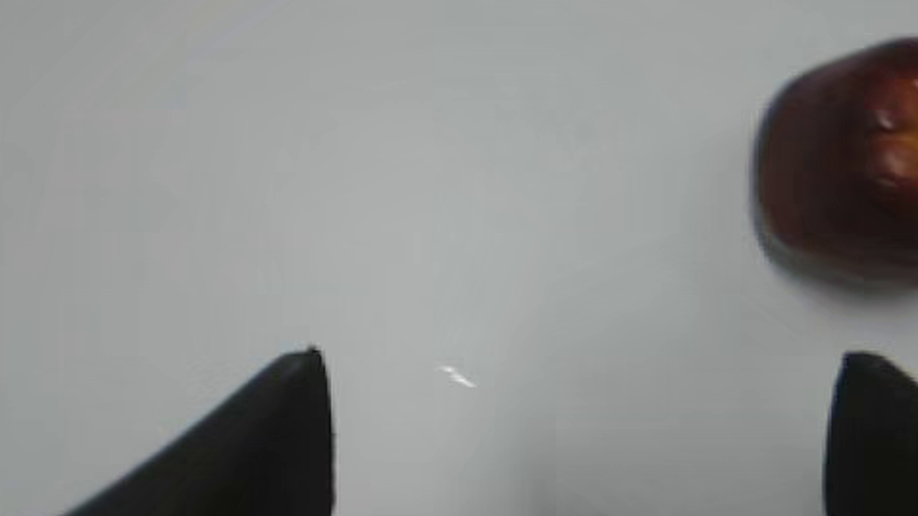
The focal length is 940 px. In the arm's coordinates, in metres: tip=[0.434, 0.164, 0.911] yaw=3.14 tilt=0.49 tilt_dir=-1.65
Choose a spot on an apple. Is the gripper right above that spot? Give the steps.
Apple: pixel (893, 156)
Spot straight below the gripper: (548, 365)
Error right in the picture ≈ 0.071 m
Error up in the picture ≈ 0.048 m
Picture right, in the arm's axes = (cos(yaw), sin(yaw)) = (cos(3.14), sin(3.14)) = (-1.000, 0.002)
Picture up, in the arm's axes = (-sin(yaw), cos(yaw)) = (-0.002, -1.000)
Move = error right × picture right + error up × picture up = 0.071 × (-1.000, 0.002) + 0.048 × (-0.002, -1.000) = (-0.071, -0.048) m
New position = tip + move = (0.434, 0.164) + (-0.071, -0.048) = (0.363, 0.116) m
Length of the move = √((-0.071)² + (-0.048)²) = 0.086 m
Lined up (within 0.02 m)? 0.086 ≥ 0.02, so no
